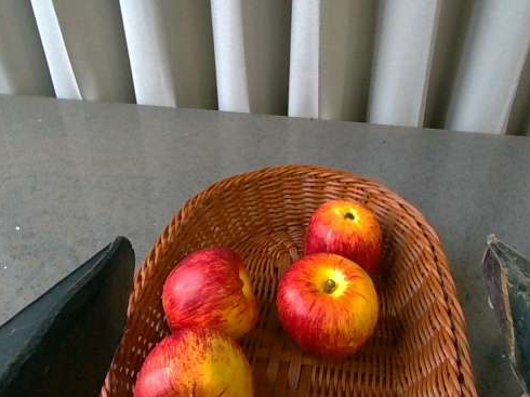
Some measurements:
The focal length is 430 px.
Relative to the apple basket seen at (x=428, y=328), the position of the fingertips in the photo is higher.
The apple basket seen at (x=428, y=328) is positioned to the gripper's right.
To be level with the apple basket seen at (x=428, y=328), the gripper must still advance 12.9 centimetres.
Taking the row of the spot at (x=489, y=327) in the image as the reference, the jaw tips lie above it.
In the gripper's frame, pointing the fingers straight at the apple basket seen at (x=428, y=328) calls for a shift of 10.8 centimetres to the right and 18.8 centimetres down.
